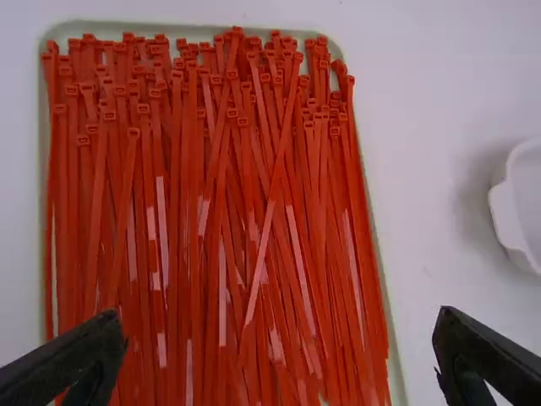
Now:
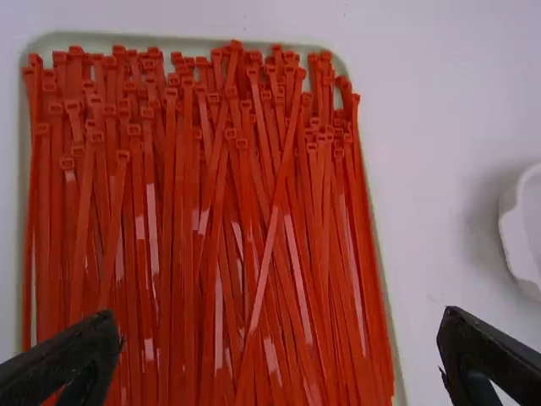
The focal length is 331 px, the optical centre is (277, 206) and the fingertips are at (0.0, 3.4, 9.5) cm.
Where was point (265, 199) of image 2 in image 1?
[265, 173]
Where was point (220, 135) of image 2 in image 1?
[222, 114]
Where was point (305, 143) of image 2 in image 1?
[302, 121]
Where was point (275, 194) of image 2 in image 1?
[274, 169]
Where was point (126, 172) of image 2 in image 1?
[136, 147]
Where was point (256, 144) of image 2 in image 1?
[256, 122]
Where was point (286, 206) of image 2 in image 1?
[285, 181]
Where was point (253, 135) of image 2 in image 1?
[253, 114]
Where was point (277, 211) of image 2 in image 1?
[276, 186]
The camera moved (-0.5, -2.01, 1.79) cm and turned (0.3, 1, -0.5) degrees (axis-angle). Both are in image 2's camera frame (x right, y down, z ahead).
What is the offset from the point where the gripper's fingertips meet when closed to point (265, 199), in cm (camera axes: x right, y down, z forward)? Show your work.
In image 1: (265, 173)
Lens distortion: small
Without the rotation = (265, 173) rotated by (-0.3, -1, 0.5) degrees = (259, 175)
Shift in y = 175 - 199 = -24 px
Pixels from centre = 175 - 206 = -31 px
Depth = (focal length * move down - pixels from centre * move ahead) / shift = (331 * (-2.01) - (-31) * 1.79) / (-24) = (-665.31 - (-55.49)) / (-24) = -609.82 / (-24) = 25.4 cm
Right of the camera = (x - centre x) * depth / focal length = (265 - 277) * 25.4 / 331 = -0.9 cm
Down from the camera = (y - centre y) * depth / focal length = (199 - 206) * 25.4 / 331 = -0.5 cm
From the fingertips = (right, down, depth) - fingertips = (-0.9, -0.5, 25.4) - (0.0, 3.4, 9.5) = (-0.9, -3.9, 15.9) cm
Would closing now pinch that exact spot? no
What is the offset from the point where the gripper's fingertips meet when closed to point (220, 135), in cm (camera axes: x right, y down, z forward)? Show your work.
In image 1: (222, 114)
Lens distortion: small
Without the rotation = (222, 114) rotated by (-0.3, -1, 0.5) degrees = (217, 115)
Shift in y = 115 - 135 = -20 px
Pixels from centre = 115 - 206 = -91 px
Depth = (focal length * move down - pixels from centre * move ahead) / shift = (331 * (-2.01) - (-91) * 1.79) / (-20) = (-665.31 - (-162.89)) / (-20) = -502.42 / (-20) = 25.1 cm
Right of the camera = (x - centre x) * depth / focal length = (220 - 277) * 25.1 / 331 = -4.3 cm
Down from the camera = (y - centre y) * depth / focal length = (135 - 206) * 25.1 / 331 = -5.4 cm
From the fingertips = (right, down, depth) - fingertips = (-4.3, -5.4, 25.1) - (0.0, 3.4, 9.5) = (-4.3, -8.8, 15.6) cm
Would closing now pinch that exact spot? no
